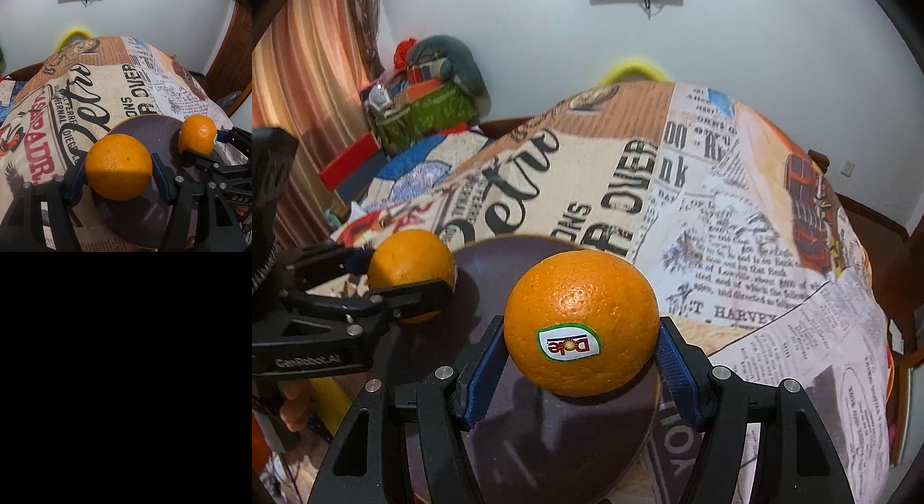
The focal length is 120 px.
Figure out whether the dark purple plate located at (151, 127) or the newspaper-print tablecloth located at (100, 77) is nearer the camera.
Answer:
The dark purple plate.
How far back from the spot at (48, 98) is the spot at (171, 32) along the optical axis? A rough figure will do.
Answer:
84 cm.
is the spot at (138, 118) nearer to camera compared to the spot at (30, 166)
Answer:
No.
